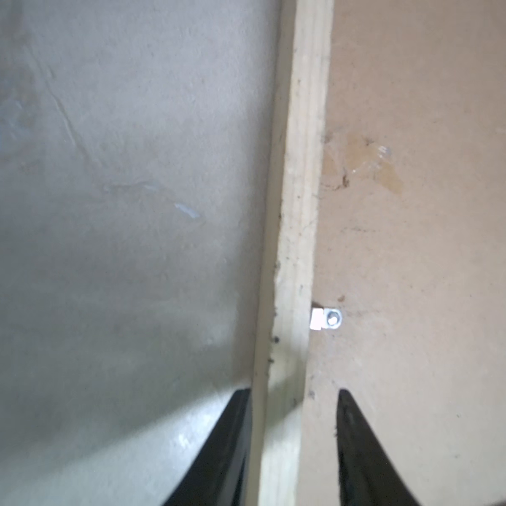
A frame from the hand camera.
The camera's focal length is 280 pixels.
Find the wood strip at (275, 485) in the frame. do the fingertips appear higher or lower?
higher

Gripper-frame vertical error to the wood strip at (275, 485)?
3cm down

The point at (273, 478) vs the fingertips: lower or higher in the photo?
lower

